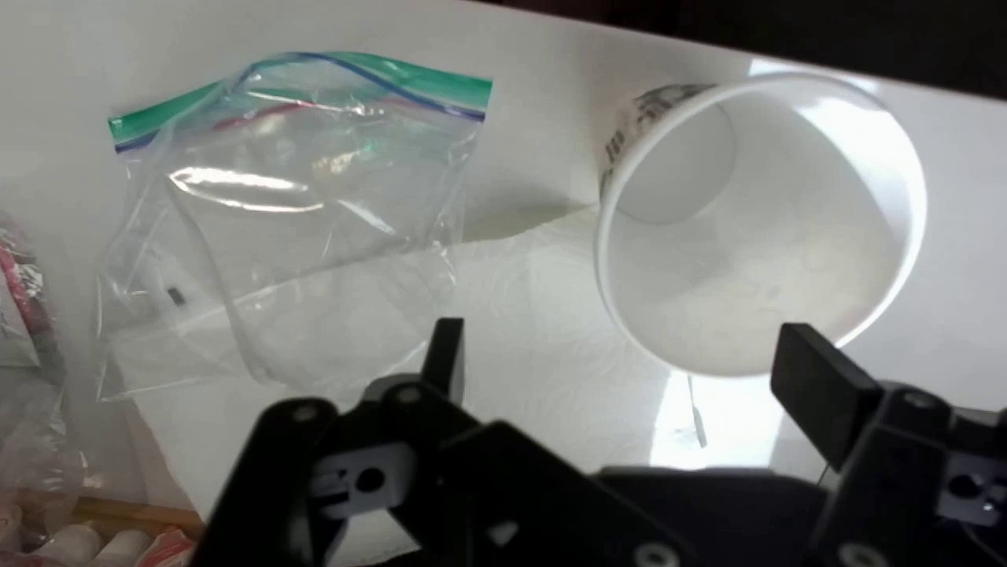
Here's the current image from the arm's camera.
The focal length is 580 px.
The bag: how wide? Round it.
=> 15 cm
